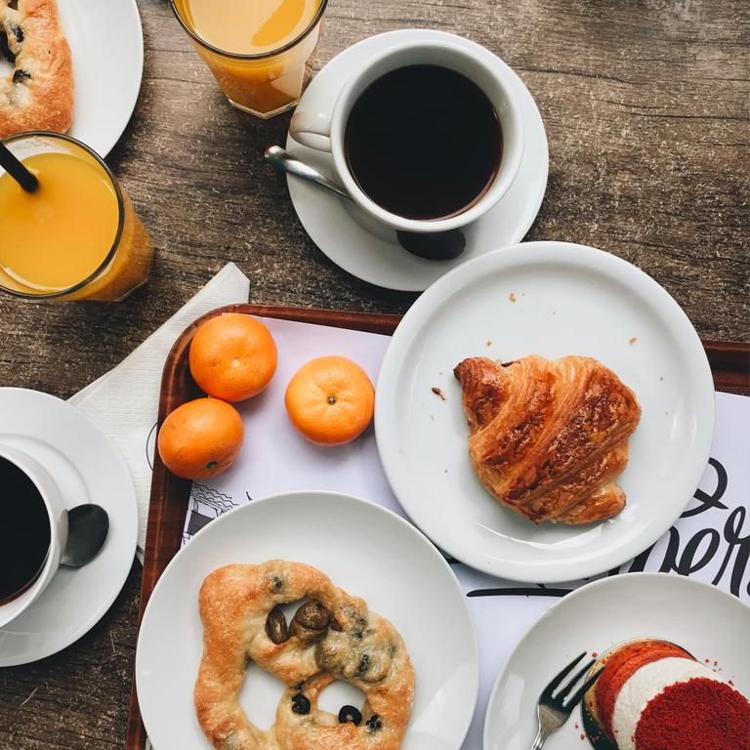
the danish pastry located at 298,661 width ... 129 millimeters
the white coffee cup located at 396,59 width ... 101 millimeters
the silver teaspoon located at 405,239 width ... 34 millimeters
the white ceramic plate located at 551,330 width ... 195 millimeters
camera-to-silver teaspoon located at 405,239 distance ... 625 millimeters
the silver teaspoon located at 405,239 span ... 124 millimeters
